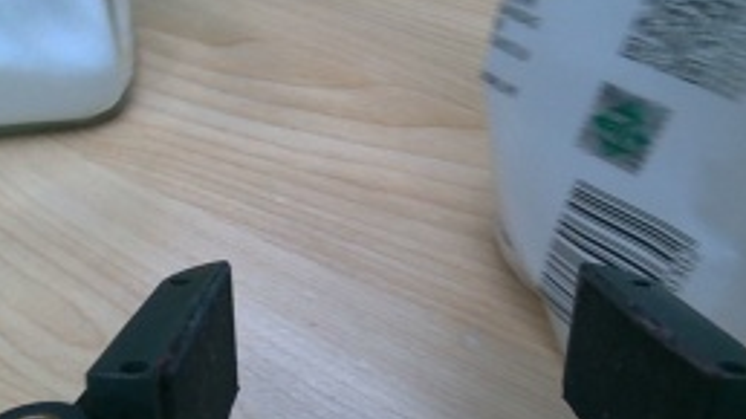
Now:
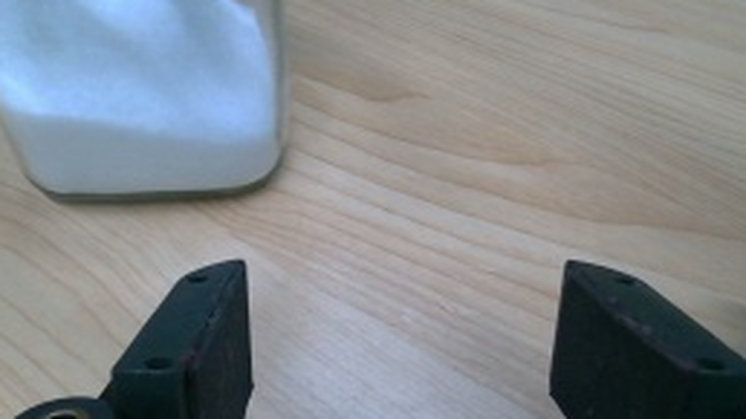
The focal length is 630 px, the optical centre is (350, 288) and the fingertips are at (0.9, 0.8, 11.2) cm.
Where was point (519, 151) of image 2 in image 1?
[341, 78]
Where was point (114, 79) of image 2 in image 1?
out of view
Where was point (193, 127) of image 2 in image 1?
[38, 62]
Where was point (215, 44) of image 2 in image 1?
out of view
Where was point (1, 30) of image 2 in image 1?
out of view
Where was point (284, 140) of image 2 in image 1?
[129, 78]
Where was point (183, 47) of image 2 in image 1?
out of view
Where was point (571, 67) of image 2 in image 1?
[393, 11]
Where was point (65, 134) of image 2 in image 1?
out of view
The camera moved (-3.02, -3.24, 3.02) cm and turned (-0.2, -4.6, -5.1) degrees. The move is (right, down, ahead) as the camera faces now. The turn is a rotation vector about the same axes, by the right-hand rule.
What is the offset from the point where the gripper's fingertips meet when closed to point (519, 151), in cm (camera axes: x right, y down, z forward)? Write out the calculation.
In image 1: (341, 78)
Lens distortion: small
With the camera's turn undone = (341, 78) rotated by (0.2, 4.6, 5.1) degrees = (411, 77)
Shift in x = 411 − 519 = -108 px
Pixels from centre = 411 − 350 = 61 px
Depth = (focal length × move right − pixels from centre × move ahead) / shift = (630 × (-3.02) − 61 × 3.02) / (-108) = (-1902.6 − 184.22) / (-108) = -2086.82 / (-108) = 19.3 cm
Right of the camera = (x − centre x) × depth / focal length = (519 − 350) × 19.3 / 630 = 5.2 cm
Down from the camera = (y − centre y) × depth / focal length = (151 − 288) × 19.3 / 630 = -4.2 cm
Offset = (right, down, depth) − fingertips = (5.2, -4.2, 19.3) − (0.9, 0.8, 11.2) = (4.3, -5.0, 8.1) cm
Between the fingers? no
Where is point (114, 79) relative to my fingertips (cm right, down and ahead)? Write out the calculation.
In image 1: out of view, so can't triangulate
Estimated depth ≈ 14.5 cm
Right of the camera = (x − centre x) × depth / focal length = (114 − 350) × 14.5 / 630 = -5.4 cm
Down from the camera = (y − centre y) × depth / focal length = (79 − 288) × 14.5 / 630 = -4.8 cm
Offset = (right, down, depth) − fingertips = (-5.4, -4.8, 14.5) − (0.9, 0.8, 11.2) = (-6.3, -5.6, 3.3) cm
Between the fingers? no
